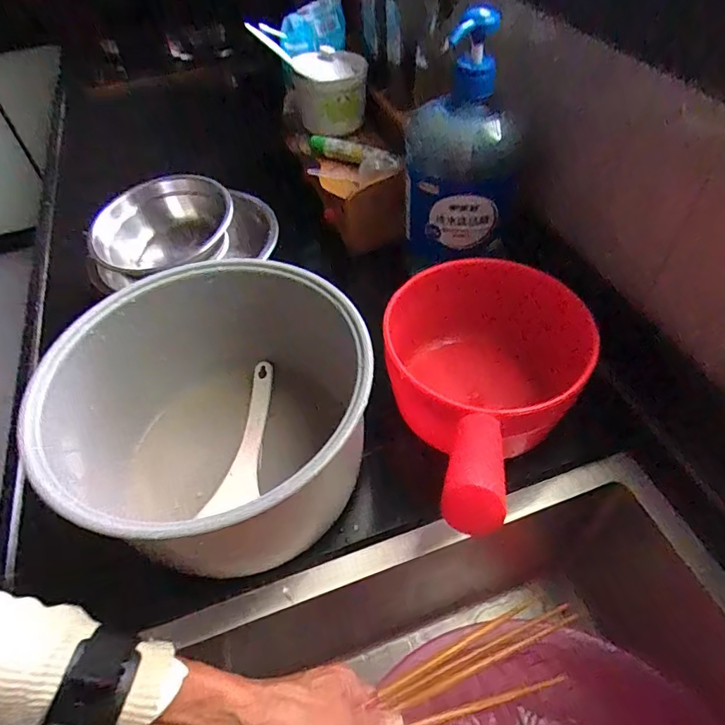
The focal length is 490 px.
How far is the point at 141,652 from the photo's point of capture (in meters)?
0.288

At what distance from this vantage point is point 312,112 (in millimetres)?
709

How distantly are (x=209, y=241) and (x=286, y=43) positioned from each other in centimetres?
37.7

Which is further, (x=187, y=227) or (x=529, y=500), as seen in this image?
(x=187, y=227)

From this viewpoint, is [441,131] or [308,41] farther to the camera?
[308,41]

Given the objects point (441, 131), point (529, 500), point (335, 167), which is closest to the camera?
point (529, 500)

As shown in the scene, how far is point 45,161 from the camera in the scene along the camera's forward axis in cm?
167.2

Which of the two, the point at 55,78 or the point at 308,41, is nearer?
the point at 308,41

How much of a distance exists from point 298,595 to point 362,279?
41.7 centimetres

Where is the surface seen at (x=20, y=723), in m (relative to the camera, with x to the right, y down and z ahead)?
(-0.181, 0.191, 0.262)

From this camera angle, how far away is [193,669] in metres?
0.297

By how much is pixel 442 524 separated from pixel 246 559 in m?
0.160

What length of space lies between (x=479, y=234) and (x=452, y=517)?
344 millimetres

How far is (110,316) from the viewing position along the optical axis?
0.406 metres

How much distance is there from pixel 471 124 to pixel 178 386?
377mm

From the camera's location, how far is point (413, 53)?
1.935 ft

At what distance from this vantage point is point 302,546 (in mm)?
382

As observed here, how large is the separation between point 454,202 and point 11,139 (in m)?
1.839

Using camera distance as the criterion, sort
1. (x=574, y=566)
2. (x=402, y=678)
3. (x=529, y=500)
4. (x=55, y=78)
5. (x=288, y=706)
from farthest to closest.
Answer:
1. (x=55, y=78)
2. (x=574, y=566)
3. (x=529, y=500)
4. (x=402, y=678)
5. (x=288, y=706)

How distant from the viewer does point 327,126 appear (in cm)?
70.2

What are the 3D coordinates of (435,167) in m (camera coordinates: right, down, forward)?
(0.074, -0.197, 0.501)

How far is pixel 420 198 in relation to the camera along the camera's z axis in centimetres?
53.0

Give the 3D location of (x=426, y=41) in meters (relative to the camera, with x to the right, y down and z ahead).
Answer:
(0.071, -0.357, 0.551)
